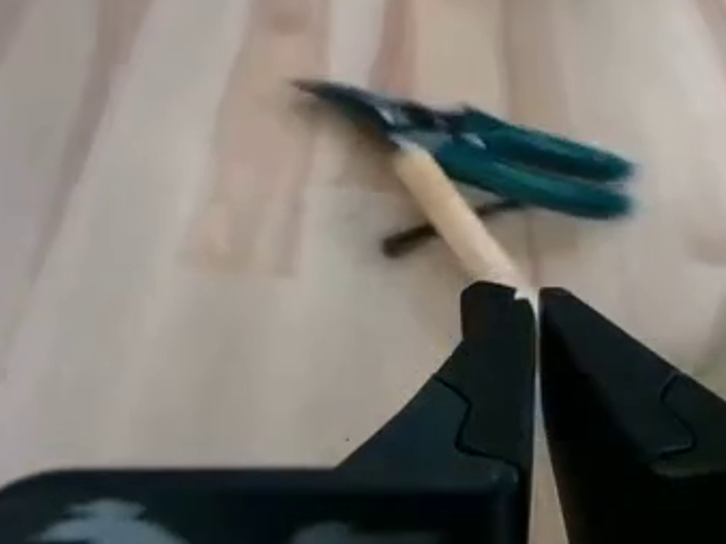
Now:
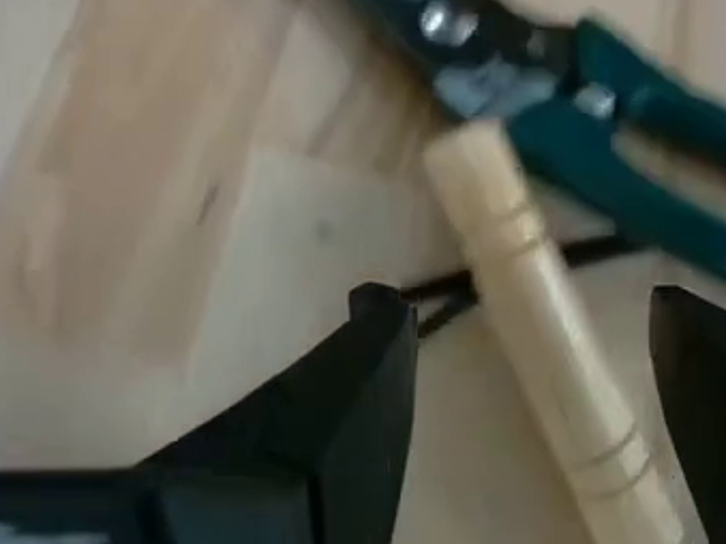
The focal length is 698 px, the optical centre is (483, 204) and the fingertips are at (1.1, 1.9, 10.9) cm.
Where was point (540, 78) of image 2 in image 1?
[445, 134]
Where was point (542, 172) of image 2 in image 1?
[456, 176]
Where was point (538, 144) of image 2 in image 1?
[451, 163]
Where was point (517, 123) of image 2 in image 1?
[437, 154]
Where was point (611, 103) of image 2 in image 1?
[481, 141]
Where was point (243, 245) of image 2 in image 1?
[312, 227]
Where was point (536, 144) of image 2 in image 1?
[449, 160]
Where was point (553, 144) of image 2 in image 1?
[458, 163]
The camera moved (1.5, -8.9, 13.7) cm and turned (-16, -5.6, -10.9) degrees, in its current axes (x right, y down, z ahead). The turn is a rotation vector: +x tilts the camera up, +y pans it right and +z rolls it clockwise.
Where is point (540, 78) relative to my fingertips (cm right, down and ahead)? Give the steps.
Match in image 1: (445, 134)
Lens distortion: small
Without the rotation = (445, 134) rotated by (16, 5.6, 10.9) degrees = (548, -73)
Disparity in y = -73 - 78 = -151 px
Pixels from centre = -73 - 204 = -277 px
Depth = (focal length * move down - pixels from centre * move ahead) / disparity = (698 * (-8.9) - (-277) * 13.7) / (-151) = (-6212.2 - (-3794.9)) / (-151) = -2417.3 / (-151) = 16.0 cm
Right of the camera = (x - centre x) * depth / focal length = (540 - 483) * 16.0 / 698 = 1.3 cm
Down from the camera = (y - centre y) * depth / focal length = (78 - 204) * 16.0 / 698 = -2.9 cm
Offset = (right, down, depth) - fingertips = (1.3, -2.9, 16.0) - (1.1, 1.9, 10.9) = (0.2, -4.8, 5.1) cm
Between the fingers? no
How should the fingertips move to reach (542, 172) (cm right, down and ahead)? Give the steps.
Match in image 1: (456, 176)
Lens distortion: small
Without the rotation = (456, 176) rotated by (16, 5.6, 10.9) degrees = (550, -24)
Disparity in y = -24 - 172 = -196 px
Pixels from centre = -24 - 204 = -228 px
Depth = (focal length * move down - pixels from centre * move ahead) / disparity = (698 * (-8.9) - (-228) * 13.7) / (-196) = (-6212.2 - (-3123.6)) / (-196) = -3088.6 / (-196) = 15.8 cm
Right of the camera = (x - centre x) * depth / focal length = (542 - 483) * 15.8 / 698 = 1.3 cm
Down from the camera = (y - centre y) * depth / focal length = (172 - 204) * 15.8 / 698 = -0.7 cm
Offset = (right, down, depth) - fingertips = (1.3, -0.7, 15.8) - (1.1, 1.9, 10.9) = (0.2, -2.6, 4.9) cm
Between the fingers? no
